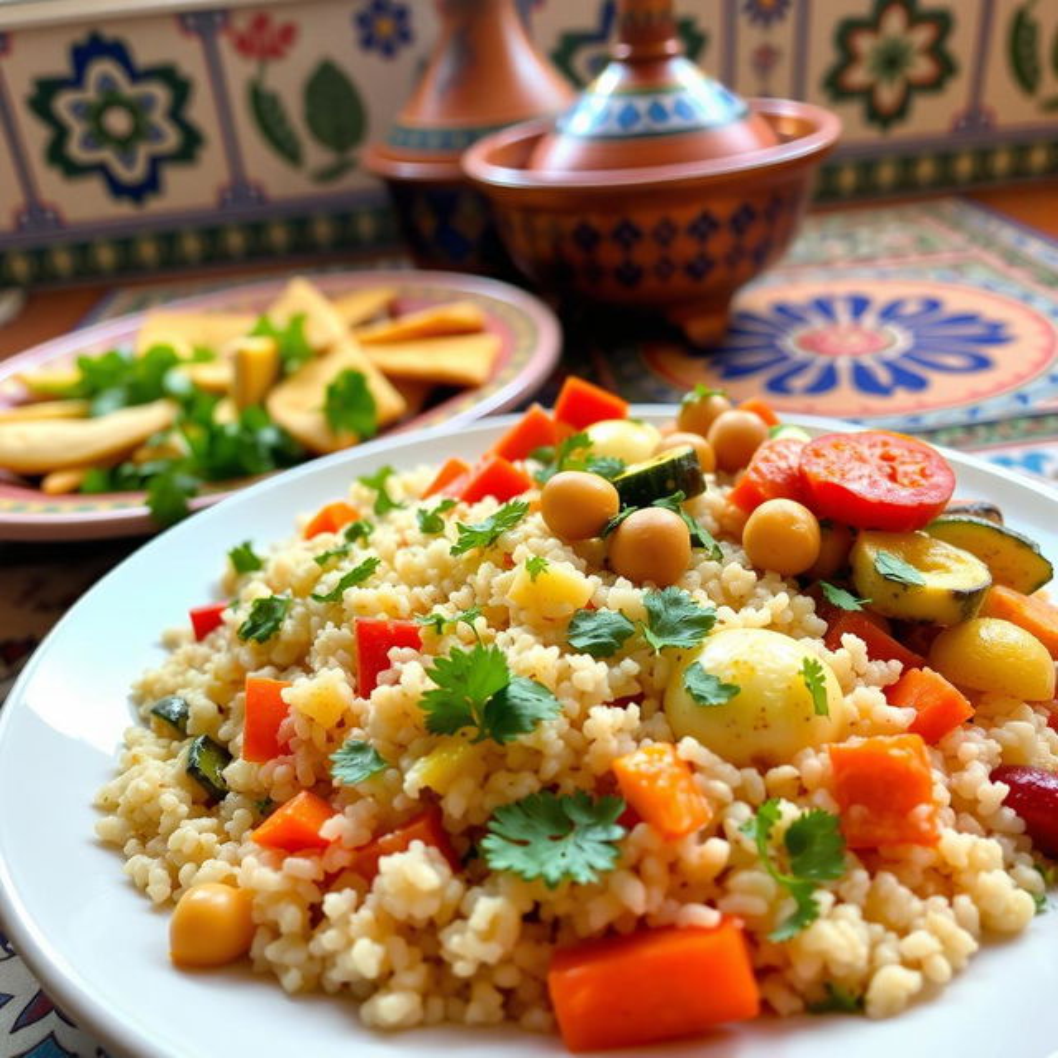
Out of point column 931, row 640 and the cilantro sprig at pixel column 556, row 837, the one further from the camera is point column 931, row 640.
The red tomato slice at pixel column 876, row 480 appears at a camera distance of 32.5cm.
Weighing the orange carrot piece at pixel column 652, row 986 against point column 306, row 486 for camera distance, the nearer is the orange carrot piece at pixel column 652, row 986.
